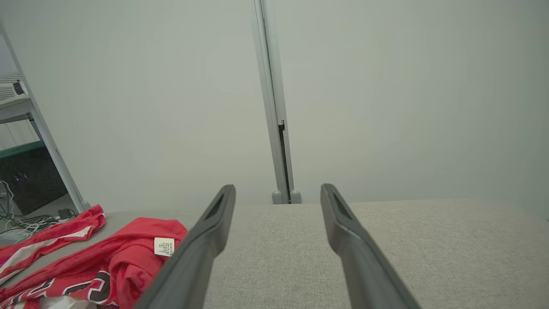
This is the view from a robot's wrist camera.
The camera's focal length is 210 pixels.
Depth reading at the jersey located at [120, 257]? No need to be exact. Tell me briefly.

Looks like 0.24 m.

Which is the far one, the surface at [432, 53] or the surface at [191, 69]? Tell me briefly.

It would be the surface at [191, 69].

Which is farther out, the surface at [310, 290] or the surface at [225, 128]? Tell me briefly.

The surface at [225, 128] lies farther out.

